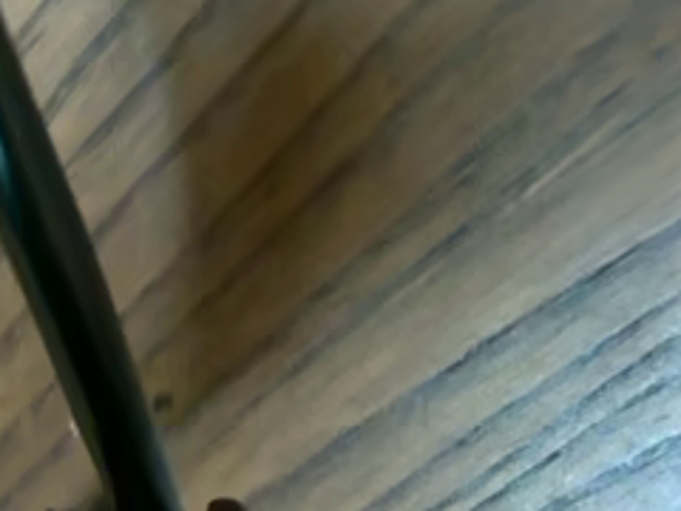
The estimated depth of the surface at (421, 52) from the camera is 101 millimeters.
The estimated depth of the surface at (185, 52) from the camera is 101 millimeters.
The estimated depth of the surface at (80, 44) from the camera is 101 millimeters.
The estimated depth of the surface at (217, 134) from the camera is 104 millimeters.
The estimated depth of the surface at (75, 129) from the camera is 104 millimeters.
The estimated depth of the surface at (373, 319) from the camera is 111 millimeters.
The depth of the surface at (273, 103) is 103 millimeters.
